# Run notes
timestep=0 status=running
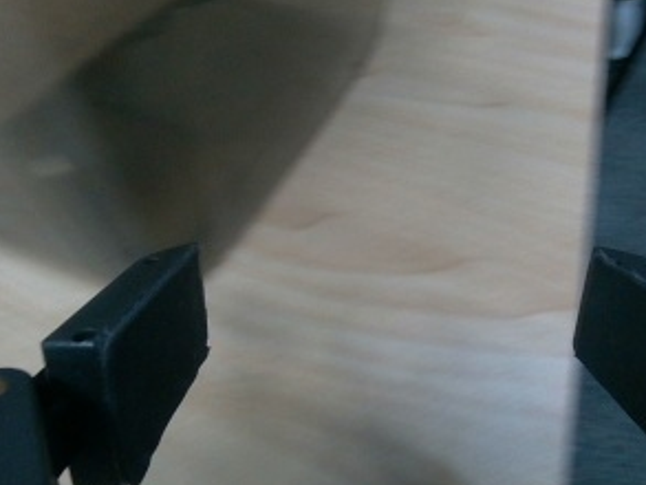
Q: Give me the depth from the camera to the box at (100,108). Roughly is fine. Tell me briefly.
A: The depth is 9 inches.
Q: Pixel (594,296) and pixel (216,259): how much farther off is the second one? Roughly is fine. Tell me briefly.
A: Looks like 3 inches.
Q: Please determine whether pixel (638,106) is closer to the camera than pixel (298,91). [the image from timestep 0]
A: No
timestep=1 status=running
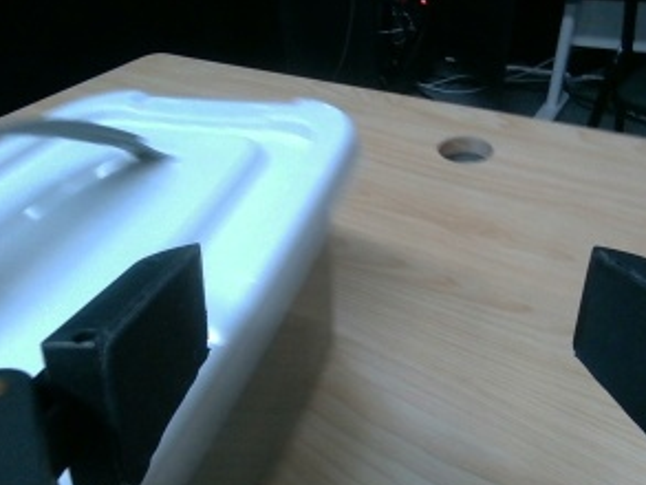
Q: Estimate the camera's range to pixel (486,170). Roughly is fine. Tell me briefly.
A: It's roughly 16 inches from the lens.
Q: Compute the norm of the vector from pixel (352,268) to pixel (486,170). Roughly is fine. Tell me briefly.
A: Straight line: 6 inches.
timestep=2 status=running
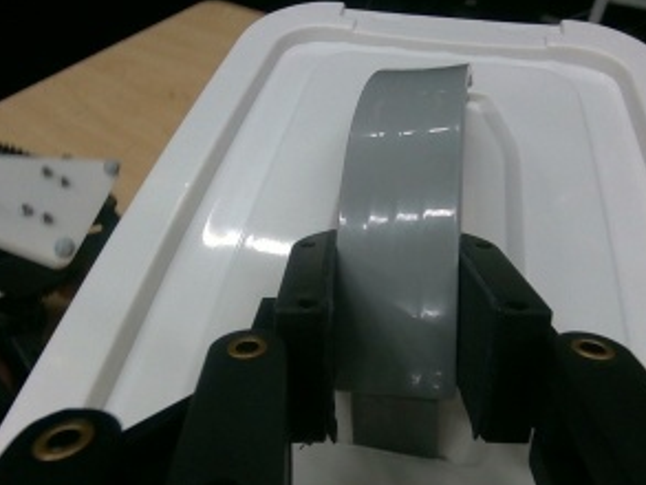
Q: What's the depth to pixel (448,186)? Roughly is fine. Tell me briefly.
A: Roughly 4 inches.
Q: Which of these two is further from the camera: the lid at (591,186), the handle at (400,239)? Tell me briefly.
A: It's the lid.
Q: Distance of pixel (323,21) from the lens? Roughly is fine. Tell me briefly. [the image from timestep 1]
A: Maybe 65 inches.
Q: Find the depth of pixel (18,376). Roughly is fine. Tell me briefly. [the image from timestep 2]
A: That's 8 inches.
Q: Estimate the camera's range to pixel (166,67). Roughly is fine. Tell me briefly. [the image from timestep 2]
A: Roughly 22 inches.
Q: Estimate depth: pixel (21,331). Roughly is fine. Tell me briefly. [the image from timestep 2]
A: 9 inches, roughly.
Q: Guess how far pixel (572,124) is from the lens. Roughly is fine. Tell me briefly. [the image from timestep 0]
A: It's roughly 9 inches from the lens.
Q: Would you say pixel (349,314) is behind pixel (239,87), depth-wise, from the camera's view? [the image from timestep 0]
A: No
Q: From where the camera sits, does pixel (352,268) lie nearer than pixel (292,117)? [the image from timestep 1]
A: No
